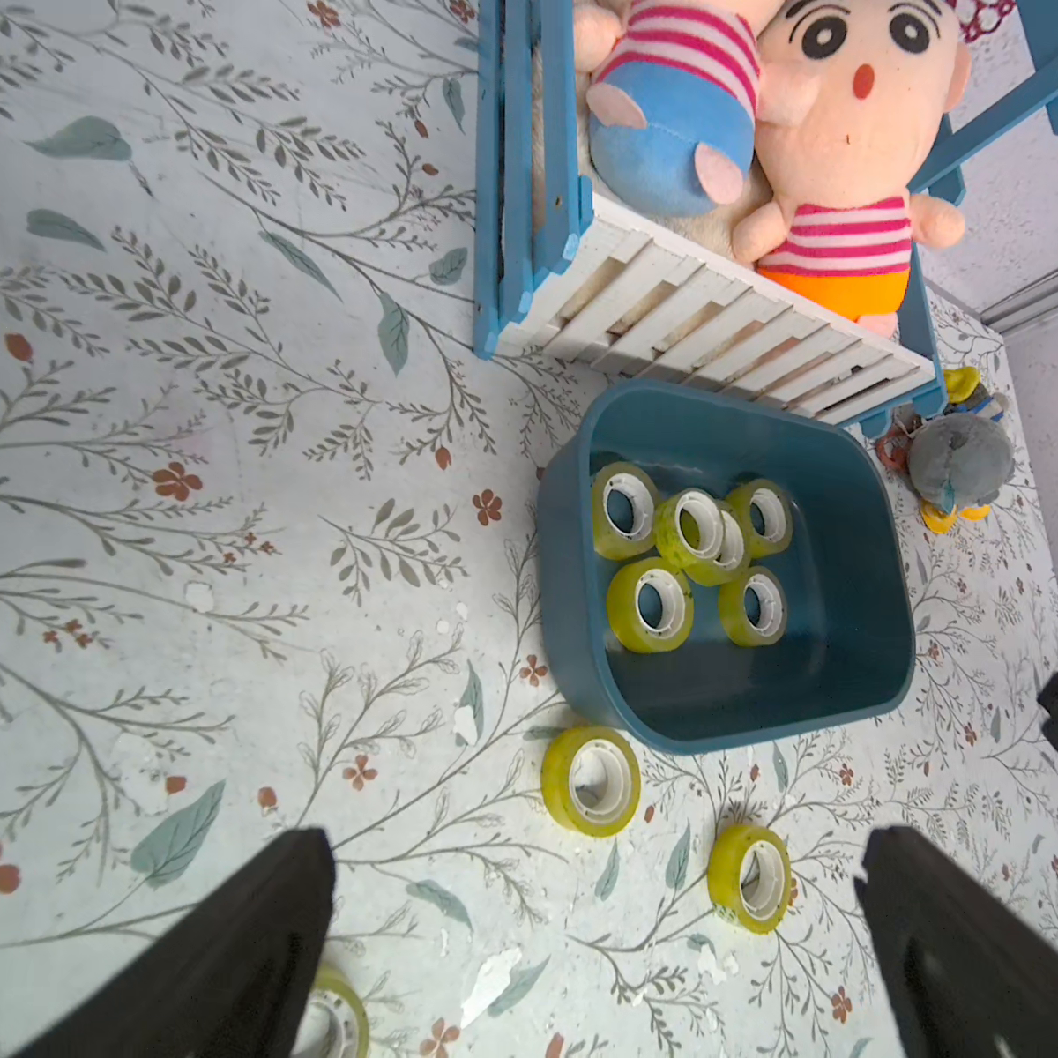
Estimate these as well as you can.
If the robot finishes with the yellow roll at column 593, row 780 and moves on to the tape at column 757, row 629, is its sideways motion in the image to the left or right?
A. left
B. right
B
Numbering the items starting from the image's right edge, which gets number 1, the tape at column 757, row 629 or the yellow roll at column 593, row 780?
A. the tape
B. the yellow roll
A
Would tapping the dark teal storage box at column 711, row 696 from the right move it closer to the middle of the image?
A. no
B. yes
B
